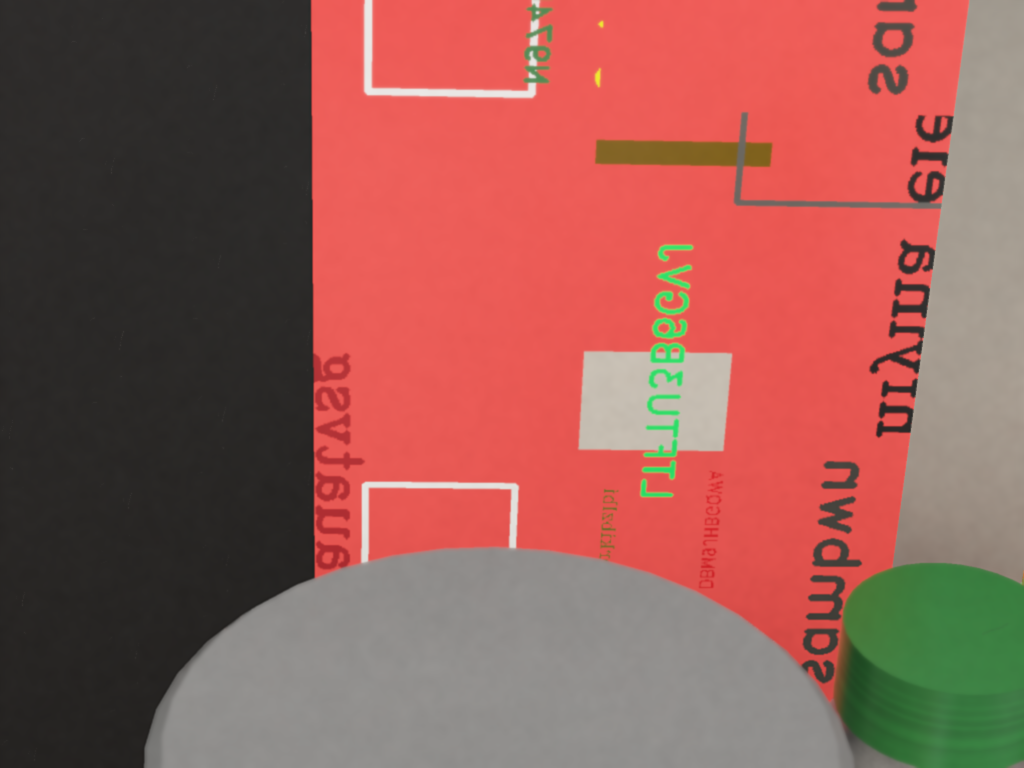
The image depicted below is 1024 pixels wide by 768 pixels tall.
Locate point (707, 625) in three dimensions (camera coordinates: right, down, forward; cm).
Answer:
(2.4, 3.0, 31.0)

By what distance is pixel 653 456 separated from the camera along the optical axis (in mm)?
422

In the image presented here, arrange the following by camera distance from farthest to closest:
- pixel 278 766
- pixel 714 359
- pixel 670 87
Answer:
pixel 714 359, pixel 670 87, pixel 278 766

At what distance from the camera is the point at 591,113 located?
0.390m

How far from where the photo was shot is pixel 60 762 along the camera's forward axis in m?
1.012

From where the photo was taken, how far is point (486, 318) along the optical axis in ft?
1.337

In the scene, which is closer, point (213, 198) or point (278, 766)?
point (278, 766)

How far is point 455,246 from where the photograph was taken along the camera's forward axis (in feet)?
1.315

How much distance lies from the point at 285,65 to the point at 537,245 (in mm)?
659

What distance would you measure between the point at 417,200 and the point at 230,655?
0.114 metres

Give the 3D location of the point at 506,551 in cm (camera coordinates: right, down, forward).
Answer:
(-0.1, 2.1, 32.2)

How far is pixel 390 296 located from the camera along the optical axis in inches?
15.94

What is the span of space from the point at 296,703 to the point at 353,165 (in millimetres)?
121

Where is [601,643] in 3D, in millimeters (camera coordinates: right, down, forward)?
(11, 31, 306)

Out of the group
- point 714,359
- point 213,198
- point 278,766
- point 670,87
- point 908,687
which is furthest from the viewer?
point 213,198

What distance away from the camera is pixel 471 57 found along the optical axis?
15.13 inches

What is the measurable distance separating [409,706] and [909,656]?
3.01 inches

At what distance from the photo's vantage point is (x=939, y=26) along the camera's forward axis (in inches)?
15.13

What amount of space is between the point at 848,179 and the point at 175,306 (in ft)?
2.093

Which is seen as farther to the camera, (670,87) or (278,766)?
(670,87)

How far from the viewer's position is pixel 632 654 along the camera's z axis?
30.5 centimetres

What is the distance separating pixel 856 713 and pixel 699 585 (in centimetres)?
9.7
